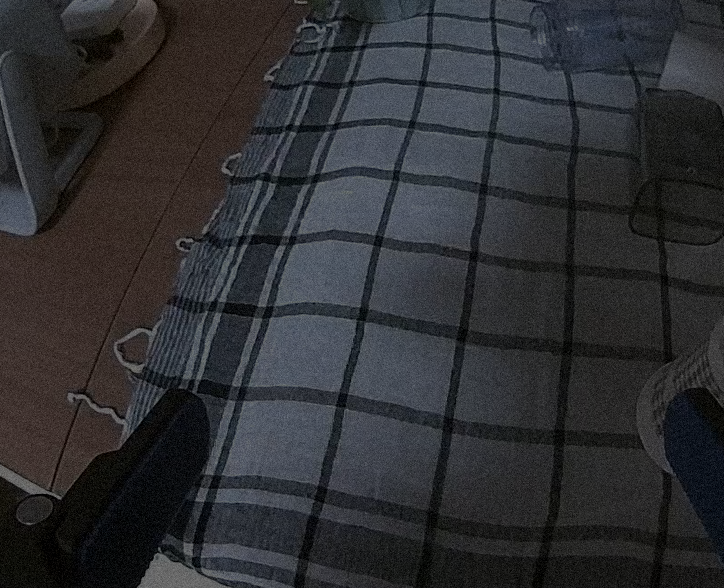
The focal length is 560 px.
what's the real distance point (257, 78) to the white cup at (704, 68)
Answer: 14.8 inches
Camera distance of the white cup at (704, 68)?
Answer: 12.3 inches
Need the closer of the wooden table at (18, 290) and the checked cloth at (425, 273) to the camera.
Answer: The checked cloth
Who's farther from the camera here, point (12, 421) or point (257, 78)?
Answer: Point (257, 78)
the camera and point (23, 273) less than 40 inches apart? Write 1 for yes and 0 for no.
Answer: 1
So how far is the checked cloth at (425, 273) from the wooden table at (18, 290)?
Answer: 12.9 inches
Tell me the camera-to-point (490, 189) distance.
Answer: 14.2 inches
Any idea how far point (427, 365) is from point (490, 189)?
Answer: 5.2 inches
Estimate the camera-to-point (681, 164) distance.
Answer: 11.0 inches
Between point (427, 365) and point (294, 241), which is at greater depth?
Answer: Point (294, 241)
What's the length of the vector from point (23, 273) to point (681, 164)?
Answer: 19.3 inches
